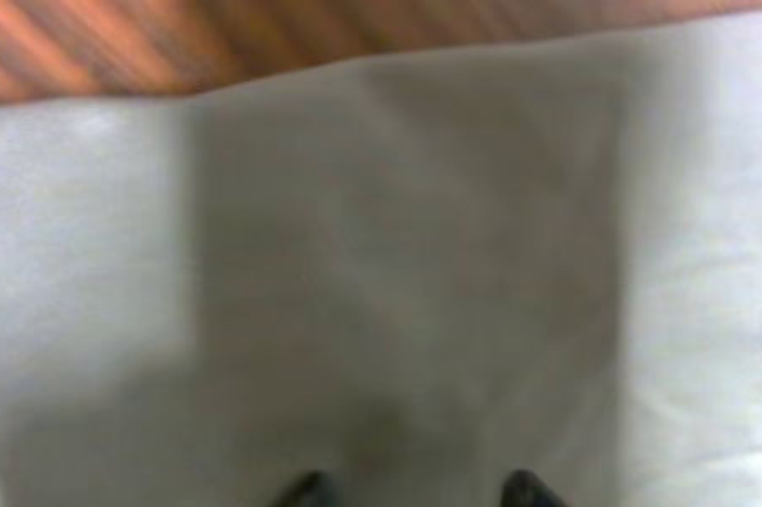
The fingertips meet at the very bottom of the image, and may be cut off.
How much must you move, and which ways, to put your fingers on the white garment seen at (565, 259) (inches)? Answer in a sentence.
Answer:
It needs 1.3in to the right, 1.1in up and 1.7in forward.
